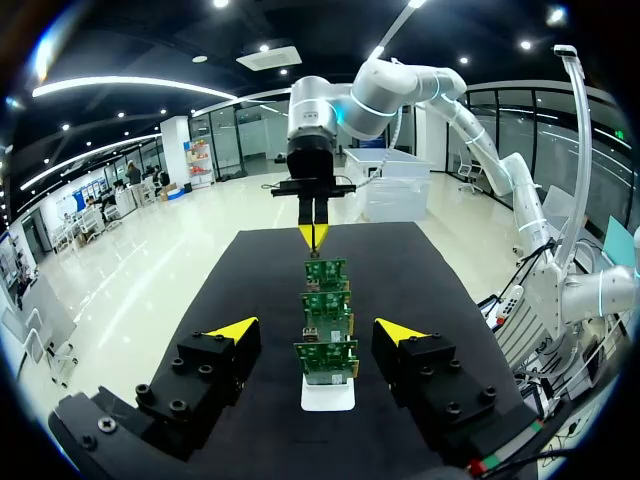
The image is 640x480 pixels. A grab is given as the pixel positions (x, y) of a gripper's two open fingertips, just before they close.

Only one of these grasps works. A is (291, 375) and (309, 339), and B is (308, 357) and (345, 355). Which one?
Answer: A

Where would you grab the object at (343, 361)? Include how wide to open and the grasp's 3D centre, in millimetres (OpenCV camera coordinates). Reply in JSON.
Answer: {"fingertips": [[292, 361], [360, 350]], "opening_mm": 77, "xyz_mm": [5, 125, 209]}

